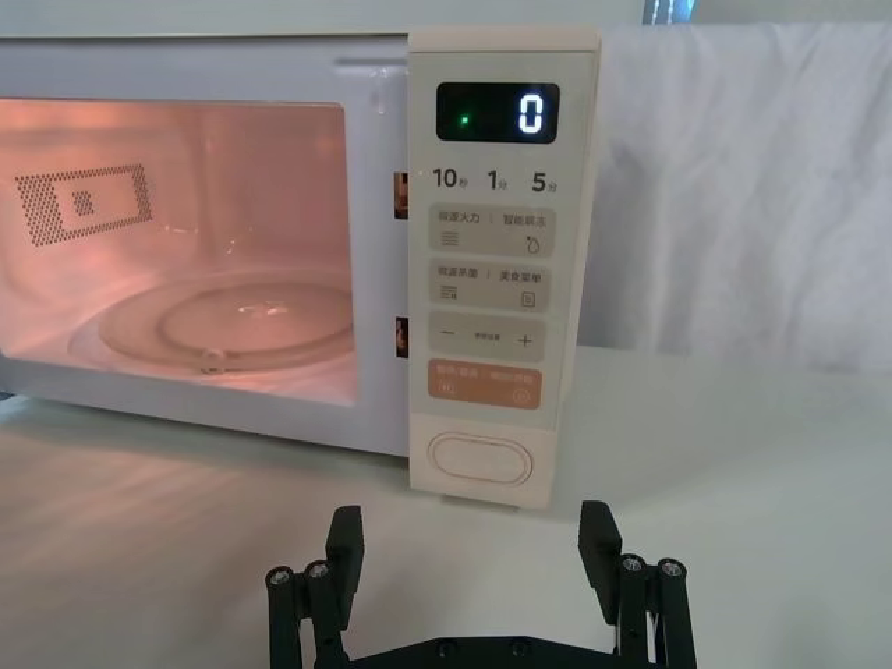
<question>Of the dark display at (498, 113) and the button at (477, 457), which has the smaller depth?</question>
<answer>The dark display.</answer>
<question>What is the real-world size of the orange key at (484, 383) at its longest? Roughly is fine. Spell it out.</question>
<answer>Fifty-eight millimetres.</answer>
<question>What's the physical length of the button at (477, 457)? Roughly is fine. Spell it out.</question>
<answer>Fifty-seven millimetres.</answer>
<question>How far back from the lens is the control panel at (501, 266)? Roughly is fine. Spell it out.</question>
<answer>Two hundred fifty-nine millimetres.</answer>
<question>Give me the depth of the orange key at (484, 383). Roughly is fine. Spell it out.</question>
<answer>Two hundred eighty-three millimetres.</answer>
